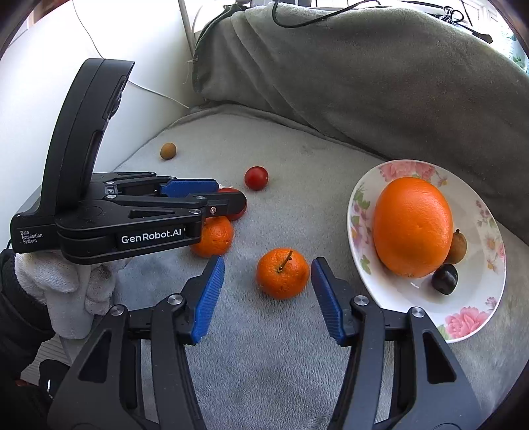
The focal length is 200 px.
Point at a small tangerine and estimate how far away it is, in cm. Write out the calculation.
Location: (283, 273)
Edges: (257, 264), (307, 283)
Size in the image = √((307 − 257)² + (283 − 264)²) = 53 px
Physical size ≈ 3.6 cm
Depth = focal length × physical size ÷ size in the image = 200 × 3.6 ÷ 53 = 13.6 cm
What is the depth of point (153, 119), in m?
0.342
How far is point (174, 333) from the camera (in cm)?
5.6
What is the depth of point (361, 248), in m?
0.128
